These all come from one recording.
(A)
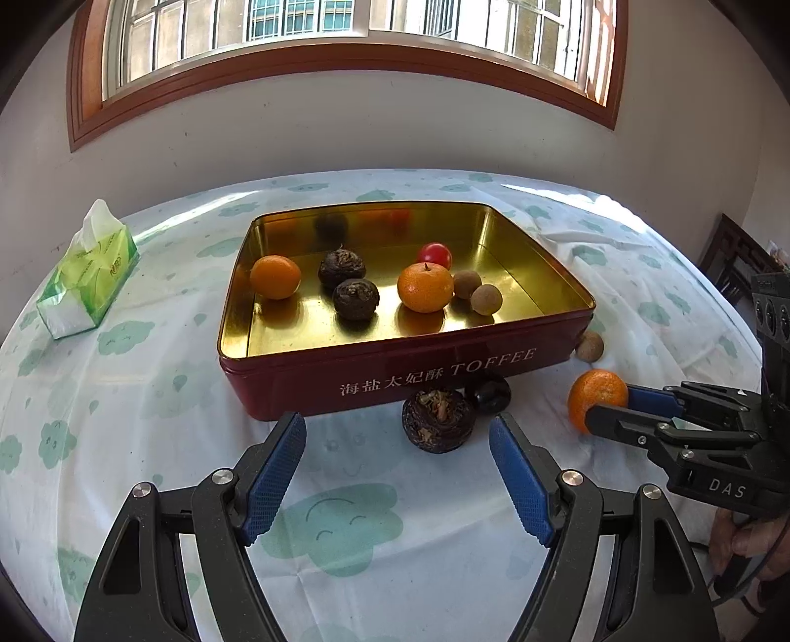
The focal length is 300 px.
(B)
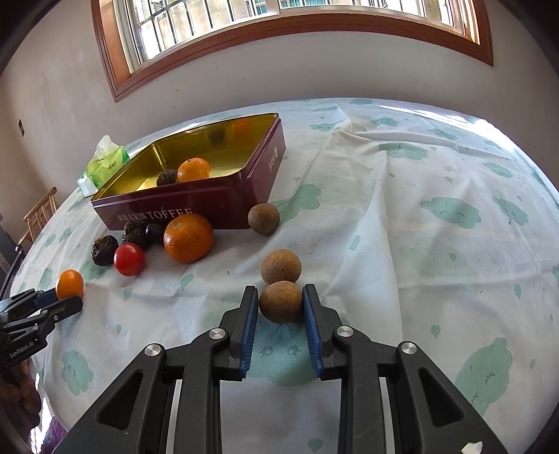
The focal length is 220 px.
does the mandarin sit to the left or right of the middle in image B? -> Left
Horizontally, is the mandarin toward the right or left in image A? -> Right
